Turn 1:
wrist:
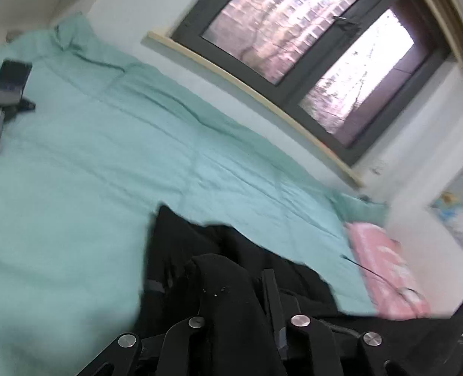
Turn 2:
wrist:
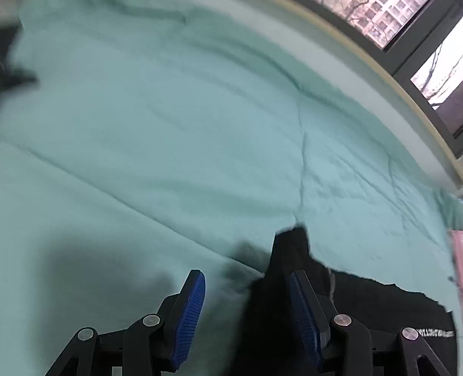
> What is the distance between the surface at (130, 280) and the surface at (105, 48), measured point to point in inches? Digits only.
15.1
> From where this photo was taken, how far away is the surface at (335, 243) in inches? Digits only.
11.3
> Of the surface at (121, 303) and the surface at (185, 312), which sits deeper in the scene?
surface at (121, 303)
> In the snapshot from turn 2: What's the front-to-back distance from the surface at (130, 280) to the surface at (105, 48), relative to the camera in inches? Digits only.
6.4
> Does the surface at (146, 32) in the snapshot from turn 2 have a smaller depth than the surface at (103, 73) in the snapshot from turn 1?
Yes.
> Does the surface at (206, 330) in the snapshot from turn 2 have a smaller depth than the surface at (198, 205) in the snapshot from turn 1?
Yes.
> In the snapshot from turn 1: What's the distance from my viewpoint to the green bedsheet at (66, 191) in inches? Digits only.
12.1
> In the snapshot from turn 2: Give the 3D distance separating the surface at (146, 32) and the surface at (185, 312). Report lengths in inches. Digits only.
21.2
